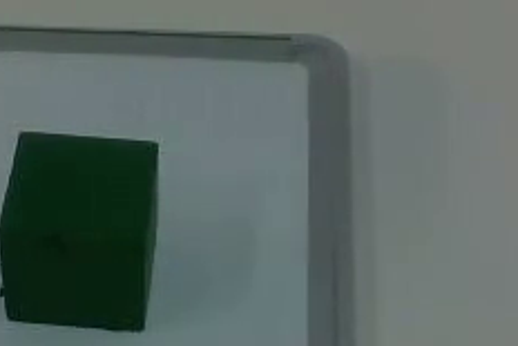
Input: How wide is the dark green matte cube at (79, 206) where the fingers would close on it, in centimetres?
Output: approximately 5.1 centimetres
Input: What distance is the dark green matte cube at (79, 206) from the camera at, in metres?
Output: approximately 0.454 metres
